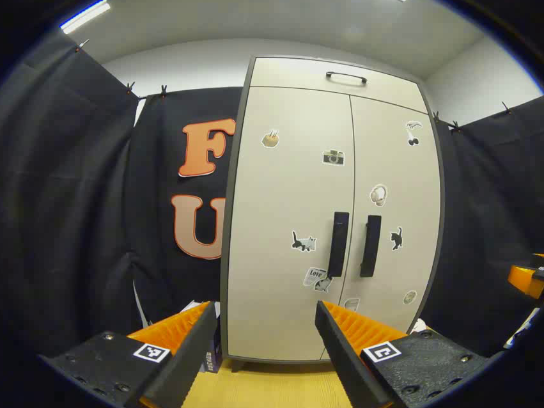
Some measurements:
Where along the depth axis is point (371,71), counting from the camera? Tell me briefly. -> Point (371,71) is at a depth of 17.4 inches.
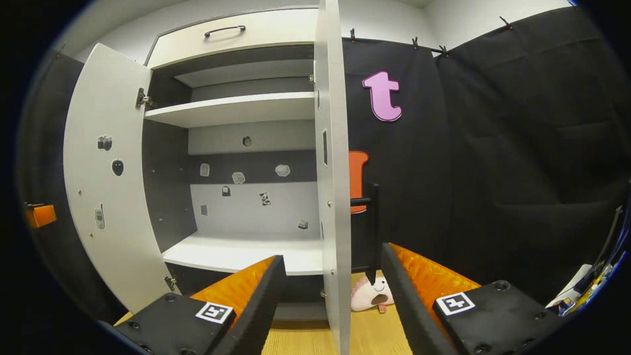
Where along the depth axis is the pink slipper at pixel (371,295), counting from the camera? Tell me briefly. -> The pink slipper at pixel (371,295) is at a depth of 22.3 inches.
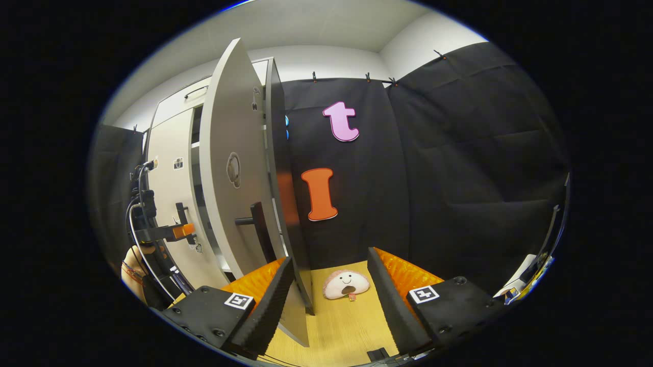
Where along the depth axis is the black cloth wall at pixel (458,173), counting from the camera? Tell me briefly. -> The black cloth wall at pixel (458,173) is at a depth of 22.4 inches.
